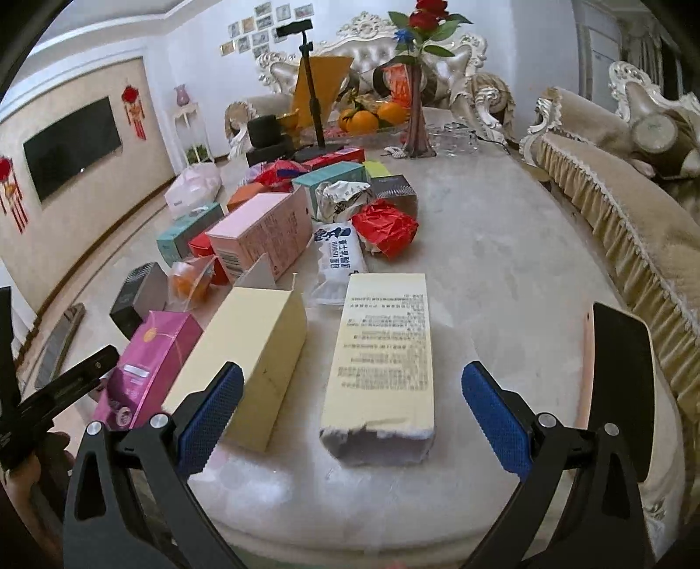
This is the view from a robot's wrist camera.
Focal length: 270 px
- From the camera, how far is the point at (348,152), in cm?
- around 37.9 cm
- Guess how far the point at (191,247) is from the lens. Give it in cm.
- around 22.4 cm
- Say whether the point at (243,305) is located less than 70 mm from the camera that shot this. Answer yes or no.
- no
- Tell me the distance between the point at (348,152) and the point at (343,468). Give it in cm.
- around 40.1 cm
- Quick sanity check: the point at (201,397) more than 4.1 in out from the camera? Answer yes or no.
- no
